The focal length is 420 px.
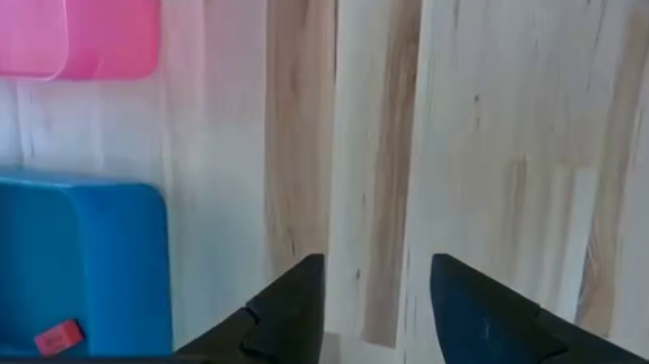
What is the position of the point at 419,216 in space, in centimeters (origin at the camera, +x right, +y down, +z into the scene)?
(5.1, 1.8, 22.1)

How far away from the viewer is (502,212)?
0.204 m

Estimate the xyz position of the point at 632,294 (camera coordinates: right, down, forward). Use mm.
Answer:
(144, 53, 184)

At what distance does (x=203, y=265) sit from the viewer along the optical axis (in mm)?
286

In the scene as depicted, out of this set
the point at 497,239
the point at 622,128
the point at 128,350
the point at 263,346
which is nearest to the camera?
the point at 263,346

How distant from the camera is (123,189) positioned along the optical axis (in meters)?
0.265

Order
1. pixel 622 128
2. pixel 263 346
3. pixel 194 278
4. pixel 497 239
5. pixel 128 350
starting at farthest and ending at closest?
pixel 194 278, pixel 128 350, pixel 497 239, pixel 622 128, pixel 263 346

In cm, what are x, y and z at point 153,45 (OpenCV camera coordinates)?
(-10.8, -8.6, 27.3)

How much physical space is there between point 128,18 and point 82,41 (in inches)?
1.52

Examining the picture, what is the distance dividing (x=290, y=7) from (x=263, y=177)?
3.87 inches

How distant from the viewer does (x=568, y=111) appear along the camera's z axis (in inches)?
7.37

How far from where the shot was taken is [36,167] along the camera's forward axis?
0.341 meters

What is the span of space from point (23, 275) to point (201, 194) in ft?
0.682

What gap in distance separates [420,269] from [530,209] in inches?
2.54

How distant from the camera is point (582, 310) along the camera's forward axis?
19.3 centimetres

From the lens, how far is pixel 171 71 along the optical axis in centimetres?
27.6

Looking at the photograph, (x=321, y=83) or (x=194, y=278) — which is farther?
(x=194, y=278)

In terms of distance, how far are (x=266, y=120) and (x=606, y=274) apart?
19.6cm

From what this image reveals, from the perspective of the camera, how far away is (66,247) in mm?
339

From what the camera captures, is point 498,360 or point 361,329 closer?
point 498,360

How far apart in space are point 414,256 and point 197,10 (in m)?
0.195

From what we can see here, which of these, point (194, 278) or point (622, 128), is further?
point (194, 278)

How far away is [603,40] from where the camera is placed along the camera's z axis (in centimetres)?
17.9
